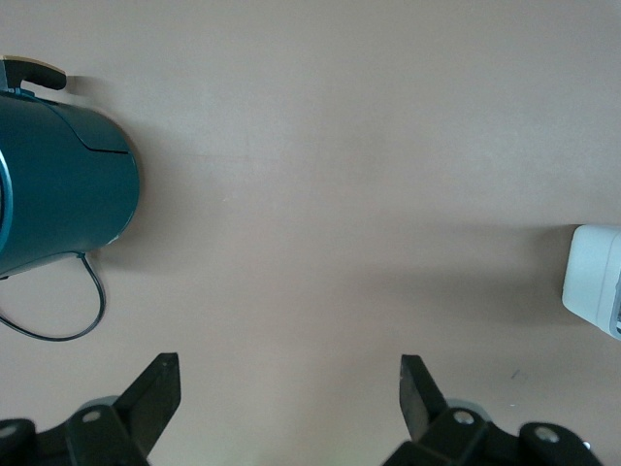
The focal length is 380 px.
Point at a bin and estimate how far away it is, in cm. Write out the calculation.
Location: (592, 282)
Edges: (591, 224), (591, 323)
Size in pixels = 323 - 224 = 99 px
Physical size ≈ 14.7 cm
Distance = focal length × physical size / size in pixels = 380 × 14.7 / 99 = 56.4 cm
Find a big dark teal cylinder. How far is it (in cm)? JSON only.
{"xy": [57, 185], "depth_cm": 42.5}
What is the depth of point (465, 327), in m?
0.62
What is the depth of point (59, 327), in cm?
63.7
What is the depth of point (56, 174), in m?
0.42
